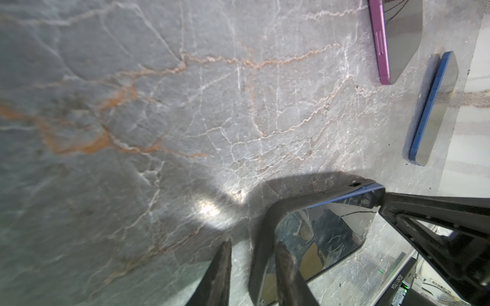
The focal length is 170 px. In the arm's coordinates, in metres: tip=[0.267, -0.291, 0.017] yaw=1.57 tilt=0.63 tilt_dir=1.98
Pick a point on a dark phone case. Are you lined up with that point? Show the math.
Dark phone case: at (261, 238)
Going straight down, the gripper lands at: (240, 238)
Error right in the image ≈ 0.012 m
Error up in the image ≈ -0.003 m
Image right, in the arm's axes = (cos(yaw), sin(yaw)) = (cos(1.57), sin(1.57)) = (0.001, 1.000)
Image up, in the arm's axes = (-sin(yaw), cos(yaw)) = (-1.000, 0.001)
Move = error right · image right + error up · image up = 0.012 · (0.001, 1.000) + (-0.003) · (-1.000, 0.001) = (0.003, 0.012) m
Goal = tip + move = (0.267, -0.291) + (0.003, 0.012) = (0.270, -0.279) m
Length of the move = √(0.003² + 0.012²) = 0.012 m
Lined up (within 0.02 m)? 0.012 < 0.02, so yes
